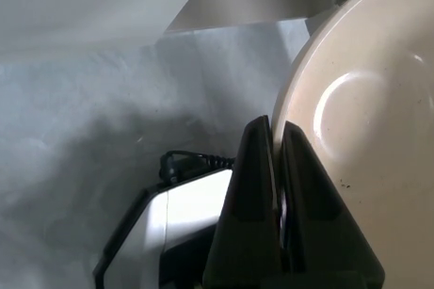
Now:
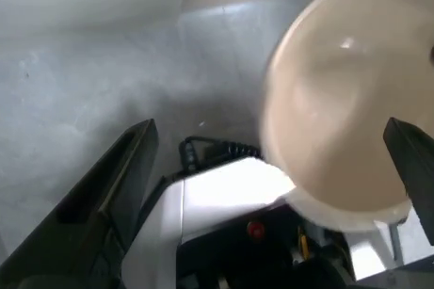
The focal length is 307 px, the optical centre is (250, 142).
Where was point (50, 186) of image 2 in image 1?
[12, 203]
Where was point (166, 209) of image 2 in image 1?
[150, 220]
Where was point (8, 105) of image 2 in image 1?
out of view
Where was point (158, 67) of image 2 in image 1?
[130, 83]
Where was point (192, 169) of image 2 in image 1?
[174, 181]
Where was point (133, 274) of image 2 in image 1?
[115, 285]
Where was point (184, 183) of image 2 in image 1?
[167, 194]
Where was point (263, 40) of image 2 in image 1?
[228, 61]
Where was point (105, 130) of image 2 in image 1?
[75, 144]
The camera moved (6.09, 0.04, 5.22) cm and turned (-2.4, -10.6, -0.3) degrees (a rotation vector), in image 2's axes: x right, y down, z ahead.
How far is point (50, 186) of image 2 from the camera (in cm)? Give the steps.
Match in image 1: (12, 203)
Lens distortion: too large to triangulate
Depth by eye: about 62.8 cm
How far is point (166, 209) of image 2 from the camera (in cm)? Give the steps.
Match in image 1: (150, 220)
Lens distortion: small
Without the rotation = (150, 220) rotated by (2.4, 10.6, 0.3) degrees = (210, 203)
Disparity in x = 210 - 166 = 44 px
Pixels from centre = 210 - 250 = -40 px
Depth = (focal length * move right - pixels from centre * move ahead) / disparity = (307 * 6.09 - (-40) * 5.22) / 44 = (1869.63 - (-208.8)) / 44 = 2078.43 / 44 = 47.2 cm
